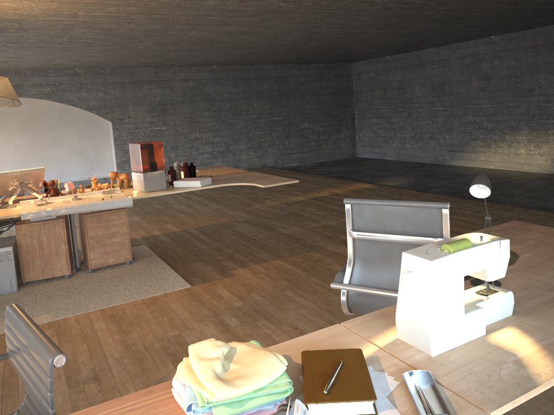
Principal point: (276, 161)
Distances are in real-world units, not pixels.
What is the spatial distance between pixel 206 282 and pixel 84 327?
1049mm

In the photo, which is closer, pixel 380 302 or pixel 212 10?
pixel 380 302

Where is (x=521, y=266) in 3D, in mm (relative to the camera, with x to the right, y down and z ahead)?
(962, 415, 1877)

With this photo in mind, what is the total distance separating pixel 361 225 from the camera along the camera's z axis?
206cm

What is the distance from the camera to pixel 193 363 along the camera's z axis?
1.10 meters

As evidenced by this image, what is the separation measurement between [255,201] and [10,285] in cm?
390

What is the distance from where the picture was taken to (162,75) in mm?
10639

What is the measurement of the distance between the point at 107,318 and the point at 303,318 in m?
1.43

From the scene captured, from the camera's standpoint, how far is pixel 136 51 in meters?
7.79

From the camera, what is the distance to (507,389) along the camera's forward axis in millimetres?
1107

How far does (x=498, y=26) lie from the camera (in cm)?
794

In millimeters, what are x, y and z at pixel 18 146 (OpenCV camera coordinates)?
(-5237, -293, 9660)

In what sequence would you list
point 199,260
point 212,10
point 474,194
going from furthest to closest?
1. point 212,10
2. point 199,260
3. point 474,194

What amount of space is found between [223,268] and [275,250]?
2.16 feet

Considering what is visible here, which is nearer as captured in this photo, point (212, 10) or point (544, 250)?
point (544, 250)

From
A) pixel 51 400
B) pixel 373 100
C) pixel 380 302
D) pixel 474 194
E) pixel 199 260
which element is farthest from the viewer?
pixel 373 100

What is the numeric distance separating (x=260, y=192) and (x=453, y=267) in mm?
7022

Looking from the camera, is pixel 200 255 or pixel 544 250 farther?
pixel 200 255

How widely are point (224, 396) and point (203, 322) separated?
239cm

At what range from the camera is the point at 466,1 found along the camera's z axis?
5605 millimetres

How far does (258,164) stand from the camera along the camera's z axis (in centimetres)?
1194

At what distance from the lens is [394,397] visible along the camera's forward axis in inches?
43.6

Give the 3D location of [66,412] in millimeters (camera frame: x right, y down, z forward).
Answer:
(-1043, 1246, 2364)
